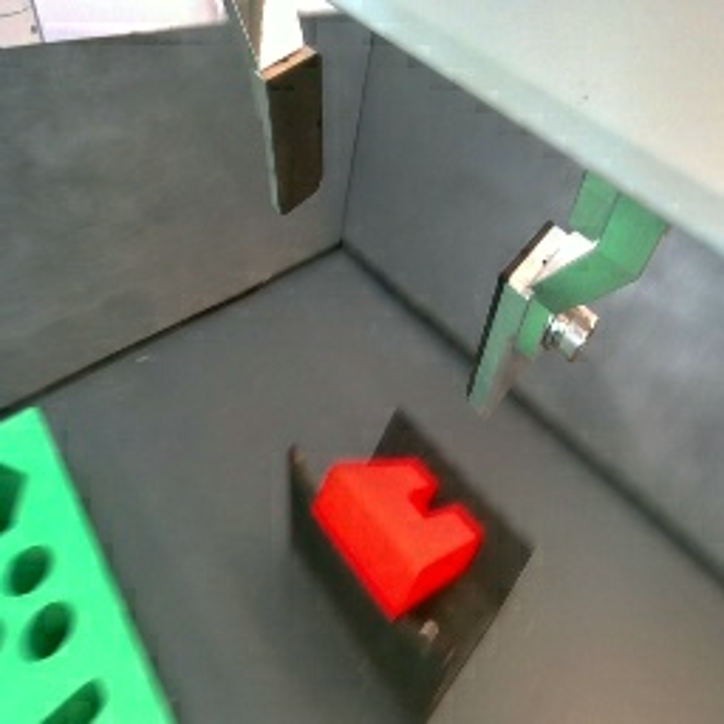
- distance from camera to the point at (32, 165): 36 centimeters
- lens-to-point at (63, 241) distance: 37 centimeters
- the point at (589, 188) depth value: 9 centimeters
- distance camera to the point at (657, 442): 35 centimeters
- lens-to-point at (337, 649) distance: 27 centimeters
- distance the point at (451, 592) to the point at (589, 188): 24 centimeters
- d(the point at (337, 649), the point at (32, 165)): 37 centimeters
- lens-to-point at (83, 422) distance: 35 centimeters
